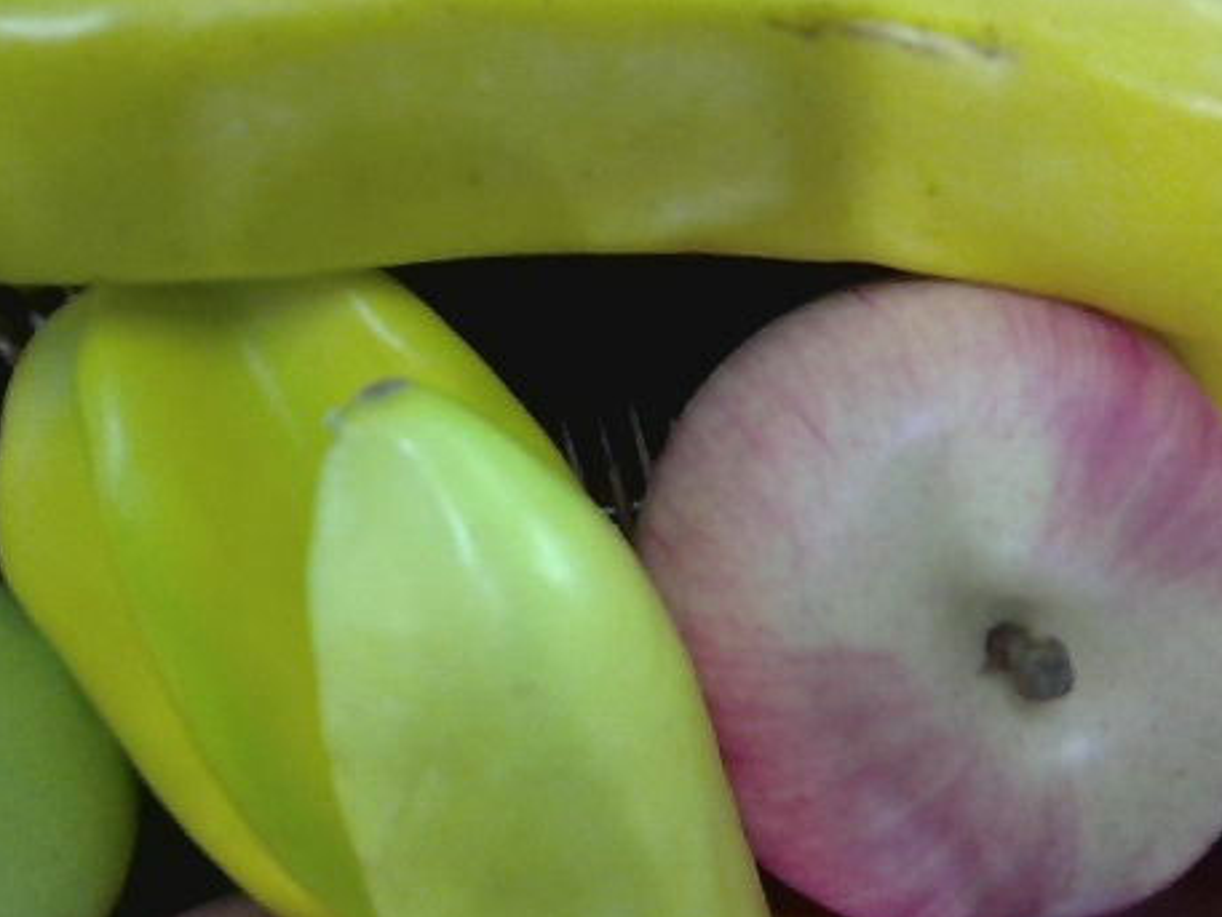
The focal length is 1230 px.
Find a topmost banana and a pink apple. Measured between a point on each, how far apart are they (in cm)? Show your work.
Topmost banana: pixel (274, 73), depth ~ 11.2 cm
Pink apple: pixel (969, 554), depth ~ 13.3 cm
Gap in the image plane ~ 8.3 cm
Depth gap = 13.3 - 11.2 = 2.1 cm
Straight-line distance = sqrt(gap in the image plane**2 + depth gap**2) = sqrt(8.3**2 + 2.1**2) = 8.6 cm
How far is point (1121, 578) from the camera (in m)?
0.13
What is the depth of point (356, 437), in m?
0.11
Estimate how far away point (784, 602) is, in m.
0.13
